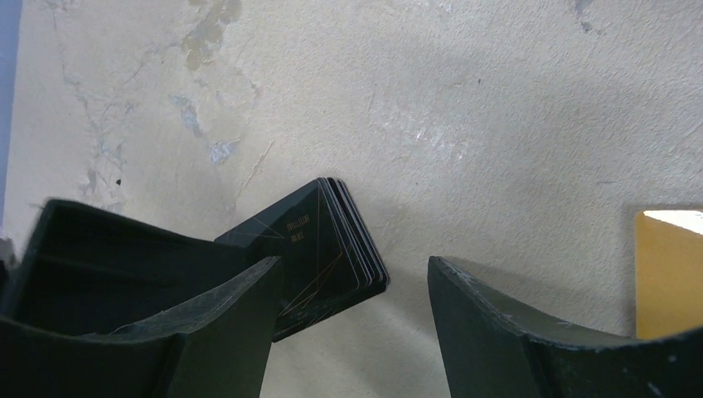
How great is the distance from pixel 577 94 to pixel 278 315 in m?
0.164

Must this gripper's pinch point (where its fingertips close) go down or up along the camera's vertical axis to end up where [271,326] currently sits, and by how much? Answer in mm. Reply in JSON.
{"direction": "down", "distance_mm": 19}

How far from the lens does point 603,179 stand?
0.397 feet

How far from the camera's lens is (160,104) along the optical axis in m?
0.245

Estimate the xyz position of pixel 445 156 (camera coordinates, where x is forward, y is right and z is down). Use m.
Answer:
(0.148, 0.036, -0.020)

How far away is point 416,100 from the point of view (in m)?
0.152

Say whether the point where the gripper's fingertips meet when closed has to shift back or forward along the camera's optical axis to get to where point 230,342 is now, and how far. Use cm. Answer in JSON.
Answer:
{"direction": "back", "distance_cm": 5.8}

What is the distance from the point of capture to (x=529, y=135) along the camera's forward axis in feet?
0.432

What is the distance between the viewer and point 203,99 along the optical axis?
0.728ft

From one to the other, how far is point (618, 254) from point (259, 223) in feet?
0.513

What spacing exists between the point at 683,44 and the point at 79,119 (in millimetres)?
391

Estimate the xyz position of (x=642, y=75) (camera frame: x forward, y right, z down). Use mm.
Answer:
(114, 91, -41)

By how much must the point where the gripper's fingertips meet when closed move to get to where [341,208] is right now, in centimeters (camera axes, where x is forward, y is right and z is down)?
(2.0, -0.6, -2.4)

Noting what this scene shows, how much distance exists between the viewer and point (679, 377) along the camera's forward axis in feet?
0.124

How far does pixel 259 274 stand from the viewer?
117 mm

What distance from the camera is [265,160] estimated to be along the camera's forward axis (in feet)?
0.651

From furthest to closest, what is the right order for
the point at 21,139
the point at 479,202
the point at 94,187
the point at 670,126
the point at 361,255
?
the point at 21,139 > the point at 94,187 > the point at 361,255 > the point at 479,202 > the point at 670,126

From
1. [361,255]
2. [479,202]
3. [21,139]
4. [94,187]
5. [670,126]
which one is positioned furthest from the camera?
[21,139]

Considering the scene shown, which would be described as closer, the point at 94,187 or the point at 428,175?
the point at 428,175

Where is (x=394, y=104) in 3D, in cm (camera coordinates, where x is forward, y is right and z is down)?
(15.8, 1.6, -4.4)

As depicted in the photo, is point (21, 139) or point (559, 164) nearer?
point (559, 164)

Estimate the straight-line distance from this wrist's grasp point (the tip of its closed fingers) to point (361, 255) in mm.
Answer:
16

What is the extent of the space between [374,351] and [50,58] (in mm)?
385

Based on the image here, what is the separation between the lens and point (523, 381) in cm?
6.5

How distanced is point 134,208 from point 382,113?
215 millimetres

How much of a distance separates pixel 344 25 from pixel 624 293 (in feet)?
0.513

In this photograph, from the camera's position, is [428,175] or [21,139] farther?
[21,139]
